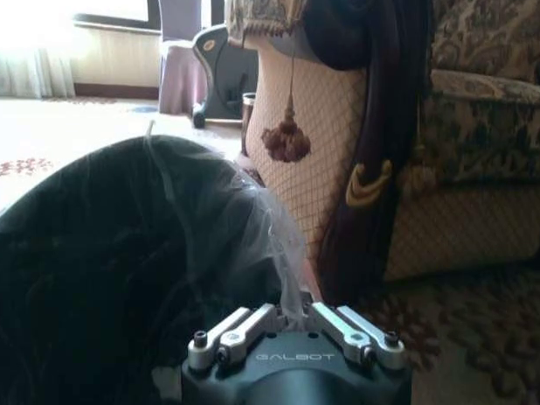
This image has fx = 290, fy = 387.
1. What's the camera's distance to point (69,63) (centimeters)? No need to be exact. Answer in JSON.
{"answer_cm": 257}
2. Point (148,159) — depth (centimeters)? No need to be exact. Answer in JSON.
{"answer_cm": 22}
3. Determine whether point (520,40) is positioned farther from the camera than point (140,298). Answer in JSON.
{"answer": true}
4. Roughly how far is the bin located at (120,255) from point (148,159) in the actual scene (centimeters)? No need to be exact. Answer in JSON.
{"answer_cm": 6}
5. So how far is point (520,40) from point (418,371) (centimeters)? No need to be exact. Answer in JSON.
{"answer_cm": 84}
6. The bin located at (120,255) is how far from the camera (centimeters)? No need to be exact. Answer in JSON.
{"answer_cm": 22}
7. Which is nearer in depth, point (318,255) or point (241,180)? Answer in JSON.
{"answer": "point (241,180)"}
